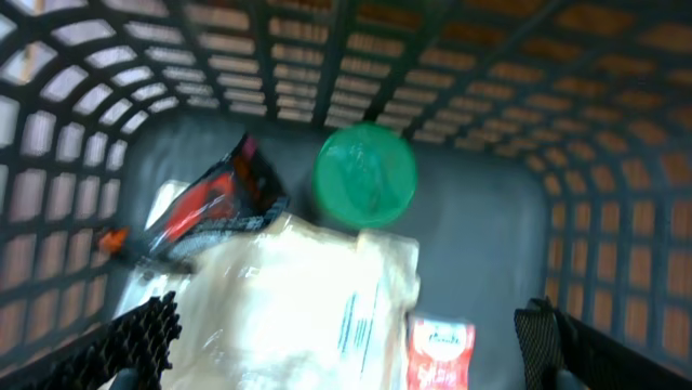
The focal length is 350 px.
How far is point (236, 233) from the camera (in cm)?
26.9
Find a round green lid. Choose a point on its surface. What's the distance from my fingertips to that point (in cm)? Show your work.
Where the fingertips would meet: pixel (343, 320), depth ≈ 9.5 cm
Round green lid: pixel (363, 177), depth ≈ 22.1 cm
Forward = object depth - fingertip depth = 22.1 - 9.5 = 12.6 cm
Right of the fingertips ≈ 1.1 cm
Down from the fingertips ≈ -4.6 cm
Straight-line distance = √(forward² + right² + down²) = √(12.6² + 1.1² + (-4.6)²) = 13.5 cm
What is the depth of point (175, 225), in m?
0.256
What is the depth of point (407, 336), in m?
0.288
